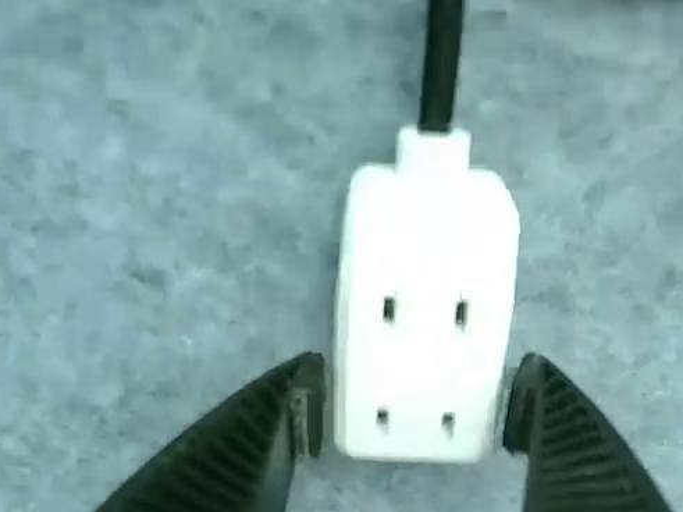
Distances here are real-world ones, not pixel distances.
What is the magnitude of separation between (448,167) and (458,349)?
0.031 metres

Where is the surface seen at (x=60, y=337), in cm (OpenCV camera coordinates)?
(-5.8, 1.7, 13.2)

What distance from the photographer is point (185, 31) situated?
10.7cm

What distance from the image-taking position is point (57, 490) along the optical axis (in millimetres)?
149

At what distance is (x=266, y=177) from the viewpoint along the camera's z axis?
0.381ft

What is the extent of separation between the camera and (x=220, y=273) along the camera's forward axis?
12.5cm

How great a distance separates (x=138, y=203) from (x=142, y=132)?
1.4 cm

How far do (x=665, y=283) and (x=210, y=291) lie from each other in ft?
0.295

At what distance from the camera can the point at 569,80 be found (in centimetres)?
10.7

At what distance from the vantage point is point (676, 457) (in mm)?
139

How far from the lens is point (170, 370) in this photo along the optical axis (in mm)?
134

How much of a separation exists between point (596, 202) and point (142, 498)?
3.57 inches

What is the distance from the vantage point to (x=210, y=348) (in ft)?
0.432

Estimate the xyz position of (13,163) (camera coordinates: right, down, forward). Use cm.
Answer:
(-6.0, -1.7, 11.7)

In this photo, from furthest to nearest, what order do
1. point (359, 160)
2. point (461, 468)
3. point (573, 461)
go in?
1. point (461, 468)
2. point (359, 160)
3. point (573, 461)

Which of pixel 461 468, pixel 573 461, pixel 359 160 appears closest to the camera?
pixel 573 461

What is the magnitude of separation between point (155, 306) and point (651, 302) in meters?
0.099

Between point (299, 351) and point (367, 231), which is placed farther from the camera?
point (299, 351)

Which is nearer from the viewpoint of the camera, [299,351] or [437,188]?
[437,188]

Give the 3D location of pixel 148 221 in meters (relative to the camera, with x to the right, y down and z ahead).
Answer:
(-0.037, -0.006, 0.121)

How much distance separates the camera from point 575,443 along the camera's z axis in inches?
3.73

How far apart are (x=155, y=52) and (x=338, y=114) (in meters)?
0.033

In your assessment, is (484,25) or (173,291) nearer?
(484,25)
